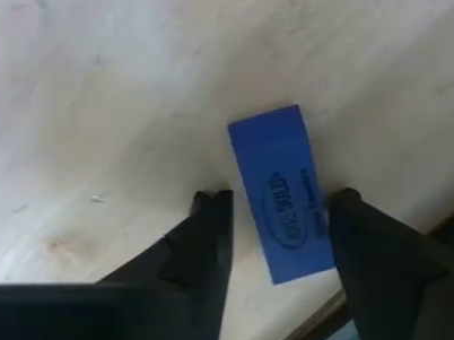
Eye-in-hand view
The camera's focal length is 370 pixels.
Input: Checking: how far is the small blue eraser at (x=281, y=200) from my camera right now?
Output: It's 0.100 m away.
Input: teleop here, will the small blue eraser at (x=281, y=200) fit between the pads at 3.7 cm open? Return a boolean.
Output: True
